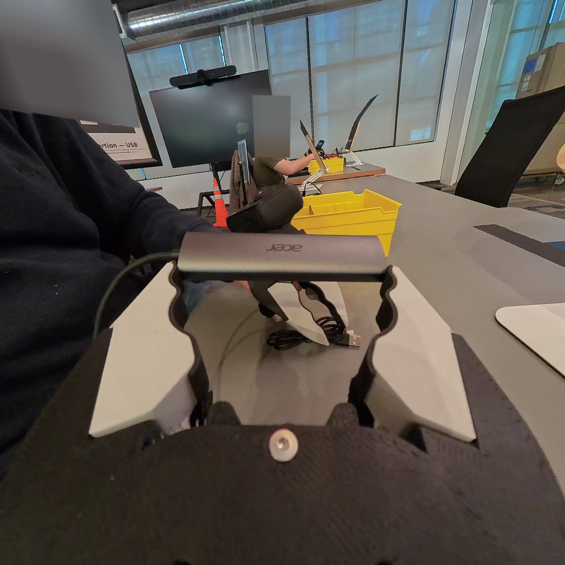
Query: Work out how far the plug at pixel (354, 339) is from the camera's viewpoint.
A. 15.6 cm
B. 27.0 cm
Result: B.
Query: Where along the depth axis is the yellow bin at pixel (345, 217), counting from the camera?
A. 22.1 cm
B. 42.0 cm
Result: B.
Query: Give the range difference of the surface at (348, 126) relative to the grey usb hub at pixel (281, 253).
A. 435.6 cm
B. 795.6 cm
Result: A.
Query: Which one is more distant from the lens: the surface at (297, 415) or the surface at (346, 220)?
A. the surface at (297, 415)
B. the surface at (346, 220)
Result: B.
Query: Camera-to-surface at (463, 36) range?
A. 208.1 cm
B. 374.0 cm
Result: B.
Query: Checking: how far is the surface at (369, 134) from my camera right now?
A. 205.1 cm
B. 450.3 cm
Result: B.
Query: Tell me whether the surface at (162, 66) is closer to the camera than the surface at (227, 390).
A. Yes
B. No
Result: B.
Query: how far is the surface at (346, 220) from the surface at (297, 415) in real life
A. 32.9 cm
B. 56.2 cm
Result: A.
